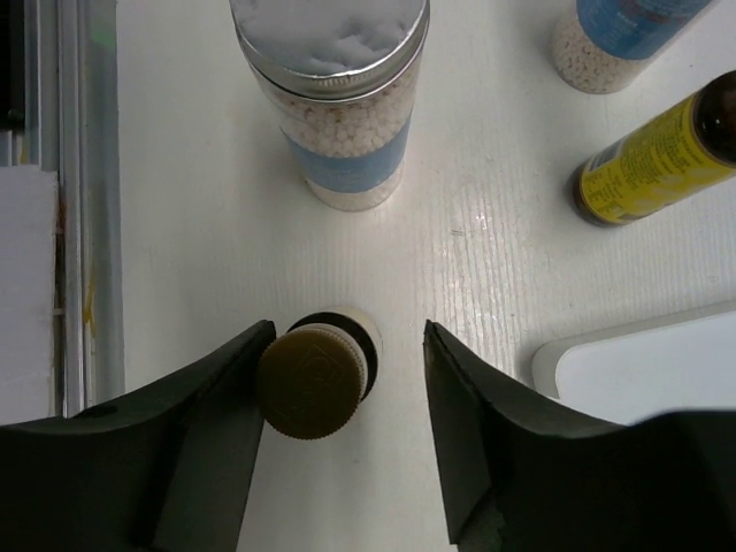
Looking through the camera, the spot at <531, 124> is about 27.1 cm away.
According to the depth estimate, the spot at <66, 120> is 28.0 cm from the camera.
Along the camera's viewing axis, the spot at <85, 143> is 27.8 cm out.
